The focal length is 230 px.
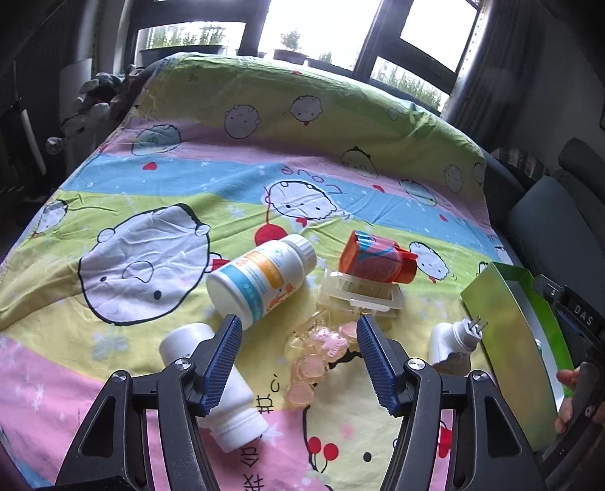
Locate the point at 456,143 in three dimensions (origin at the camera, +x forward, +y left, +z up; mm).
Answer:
(507, -456, 335)

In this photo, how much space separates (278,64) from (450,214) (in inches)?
22.09

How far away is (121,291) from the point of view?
173 mm

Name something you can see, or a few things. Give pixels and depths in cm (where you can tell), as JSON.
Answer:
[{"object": "plain white bottle", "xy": [234, 399], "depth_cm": 11.3}, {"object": "clear plastic brush", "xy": [359, 293]}, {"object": "cartoon-print bedsheet", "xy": [235, 181], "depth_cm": 31.0}]

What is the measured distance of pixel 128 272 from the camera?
0.19 m

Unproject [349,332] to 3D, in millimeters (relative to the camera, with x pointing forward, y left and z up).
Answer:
(175, -39, -58)

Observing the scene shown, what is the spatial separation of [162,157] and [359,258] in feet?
1.20

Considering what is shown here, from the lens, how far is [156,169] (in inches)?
12.12

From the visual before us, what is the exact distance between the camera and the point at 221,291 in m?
0.16

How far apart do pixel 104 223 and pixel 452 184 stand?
0.76 m

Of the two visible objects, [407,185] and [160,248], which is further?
[407,185]

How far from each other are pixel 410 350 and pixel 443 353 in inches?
1.46

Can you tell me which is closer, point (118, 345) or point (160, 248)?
point (118, 345)

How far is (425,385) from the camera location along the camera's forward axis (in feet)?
0.21

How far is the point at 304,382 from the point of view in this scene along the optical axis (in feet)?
0.47

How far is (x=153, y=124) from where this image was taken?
350mm

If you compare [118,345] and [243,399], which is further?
[118,345]

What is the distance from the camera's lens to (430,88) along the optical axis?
94.9 cm
